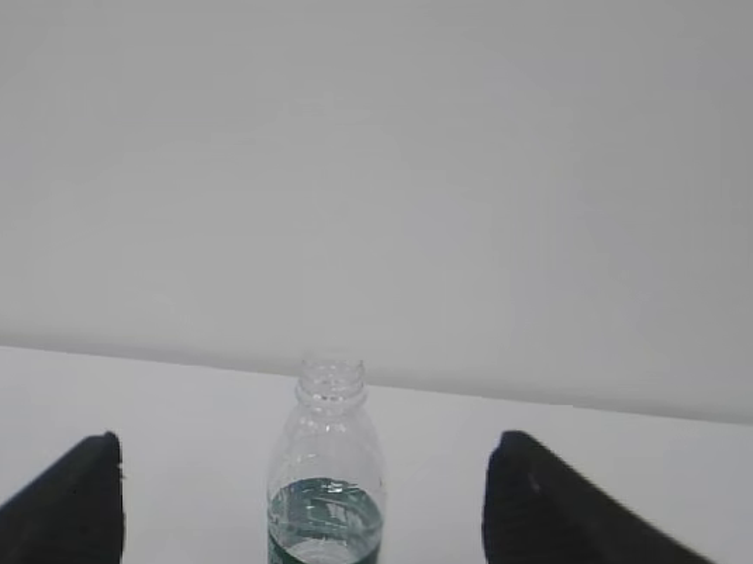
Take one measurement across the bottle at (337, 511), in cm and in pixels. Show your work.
True span ≈ 5.6 cm
Endpoints: (266, 511), (383, 511)
Span in the image = 383 - 266 = 117 px
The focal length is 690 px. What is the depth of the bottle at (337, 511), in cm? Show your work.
Depth = focal length * true span / span in the image = 690 * 5.6 / 117 = 33.0 cm
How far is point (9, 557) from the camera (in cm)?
7.9
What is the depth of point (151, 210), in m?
0.577
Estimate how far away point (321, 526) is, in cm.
32.0
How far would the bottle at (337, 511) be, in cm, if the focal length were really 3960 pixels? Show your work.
Depth = focal length * true span / span in the image = 3960 * 5.6 / 117 = 189.5 cm
